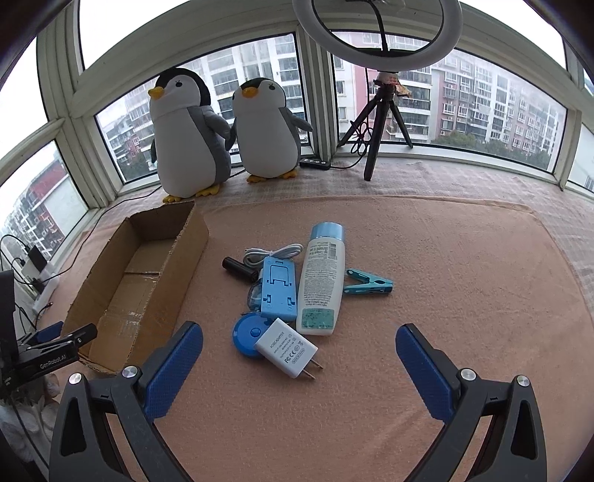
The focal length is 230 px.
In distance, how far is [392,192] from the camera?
0.38m

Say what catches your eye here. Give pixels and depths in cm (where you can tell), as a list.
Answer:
- teal clip [368,286]: 23.8 cm
- white power adapter [288,347]: 18.8 cm
- tripod [378,93]: 32.8 cm
- empty open cardboard box [111,281]: 28.6 cm
- white cable [273,254]
- blue round disc [244,333]: 21.8 cm

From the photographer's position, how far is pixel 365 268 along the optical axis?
10.61 inches

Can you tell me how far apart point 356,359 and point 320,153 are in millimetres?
437

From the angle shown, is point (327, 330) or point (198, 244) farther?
point (198, 244)

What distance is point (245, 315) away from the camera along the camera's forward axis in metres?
0.23

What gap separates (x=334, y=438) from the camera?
0.15 m

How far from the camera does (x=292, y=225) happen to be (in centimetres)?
34.1

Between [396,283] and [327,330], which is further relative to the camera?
[396,283]

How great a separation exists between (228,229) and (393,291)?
0.26 m

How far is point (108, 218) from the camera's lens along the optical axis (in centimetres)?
50.0

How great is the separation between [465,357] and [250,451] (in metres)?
0.23

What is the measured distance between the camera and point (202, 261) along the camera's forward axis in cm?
31.3

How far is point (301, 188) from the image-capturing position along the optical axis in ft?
1.37

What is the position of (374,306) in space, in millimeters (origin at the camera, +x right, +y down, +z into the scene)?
(82, 53, 235)

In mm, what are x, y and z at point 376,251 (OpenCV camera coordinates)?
(102, -8, 287)

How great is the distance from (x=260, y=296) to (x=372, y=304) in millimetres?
122

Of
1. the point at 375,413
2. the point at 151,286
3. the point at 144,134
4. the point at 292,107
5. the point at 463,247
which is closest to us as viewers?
the point at 375,413
